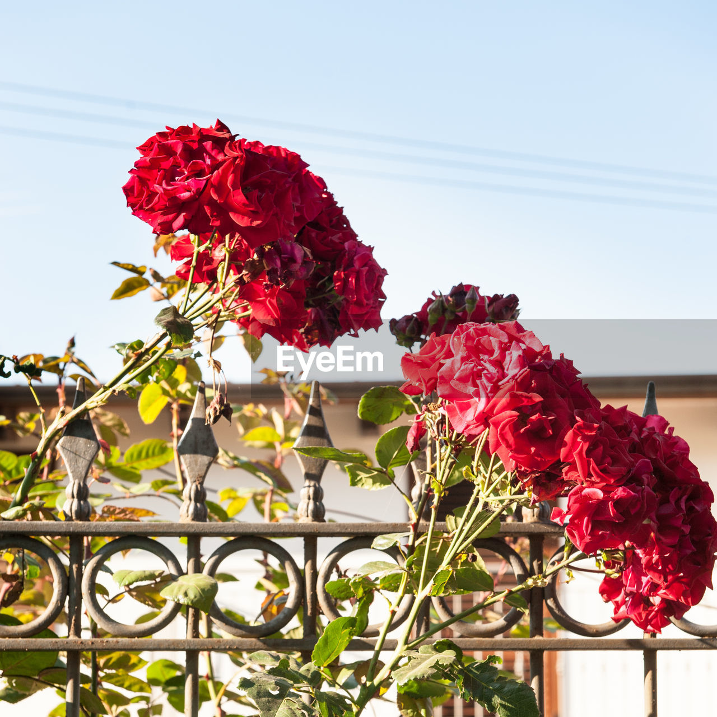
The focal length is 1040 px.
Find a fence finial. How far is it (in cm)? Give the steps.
Location: (79, 458)
Opposite edges: (76, 520), (80, 376)
Size in the image = sqrt((80 - 76)^2 + (520 - 376)^2) = 144 px
True size ≈ 14.5 cm
Distance from the camera = focal length * true size / size in the image = 1040 * 14.5 / 144 = 104.7 cm
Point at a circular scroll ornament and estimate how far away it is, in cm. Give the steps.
Location: (92, 583)
Opposite edges: (124, 637), (133, 536)
Size in the image = sqrt((133 - 124)^2 + (637 - 536)^2) = 101 px
True size ≈ 9.9 cm
Distance from the camera = focal length * true size / size in the image = 1040 * 9.9 / 101 = 101.9 cm
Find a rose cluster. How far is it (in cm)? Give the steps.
Location: (259, 232)
Opposite edges: (145, 142), (377, 327)
Size in the image = sqrt((377 - 145)^2 + (327 - 142)^2) = 297 px
True size ≈ 26.6 cm
Distance from the camera = focal length * true size / size in the image = 1040 * 26.6 / 297 = 93.1 cm
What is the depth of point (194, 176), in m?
0.902
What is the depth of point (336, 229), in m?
1.006
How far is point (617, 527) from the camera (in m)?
0.826
